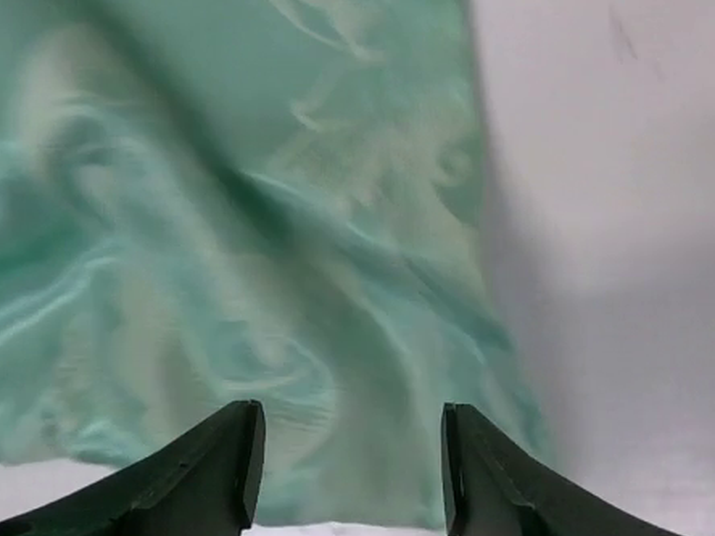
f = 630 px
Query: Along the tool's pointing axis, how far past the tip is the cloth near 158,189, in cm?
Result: 12.2cm in the pointing direction.
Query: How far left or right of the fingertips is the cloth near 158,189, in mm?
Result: It's 80mm to the left.
